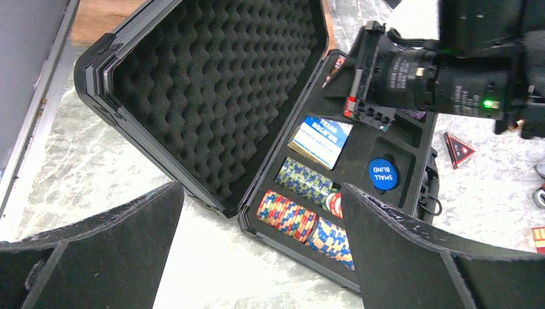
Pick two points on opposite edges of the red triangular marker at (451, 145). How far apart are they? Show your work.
True size ≈ 5.5 cm
Endpoints: (443, 136), (465, 160)
Size in the image = √((465 − 443)² + (160 − 136)²) = 33 px
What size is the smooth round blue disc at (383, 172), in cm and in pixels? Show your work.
True size ≈ 4.8 cm
Endpoints: (383, 158), (383, 189)
Size in the image = 189 − 158 = 31 px
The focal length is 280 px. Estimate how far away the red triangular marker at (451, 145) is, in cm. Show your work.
Distance = focal length × true size ÷ size in the image = 280 × 5.5 ÷ 33 = 46.7 cm
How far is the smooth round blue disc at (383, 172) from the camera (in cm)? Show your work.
Distance = focal length × true size ÷ size in the image = 280 × 4.8 ÷ 31 = 43.4 cm
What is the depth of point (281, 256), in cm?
37.0
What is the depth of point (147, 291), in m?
0.109
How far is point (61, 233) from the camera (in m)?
0.078
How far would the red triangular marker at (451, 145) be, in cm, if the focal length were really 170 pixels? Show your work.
Distance = focal length × true size ÷ size in the image = 170 × 5.5 ÷ 33 = 28.3 cm
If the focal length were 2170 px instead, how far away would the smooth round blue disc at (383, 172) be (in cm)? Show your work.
Distance = focal length × true size ÷ size in the image = 2170 × 4.8 ÷ 31 = 336.0 cm
